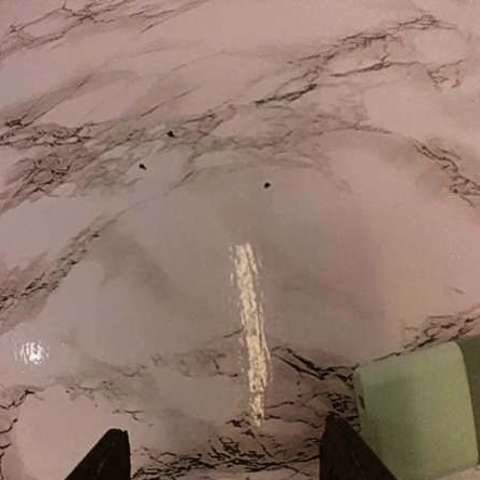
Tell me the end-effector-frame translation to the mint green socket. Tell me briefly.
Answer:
It needs 6.1 centimeters to the right, 1.1 centimeters up and 0.0 centimeters forward.
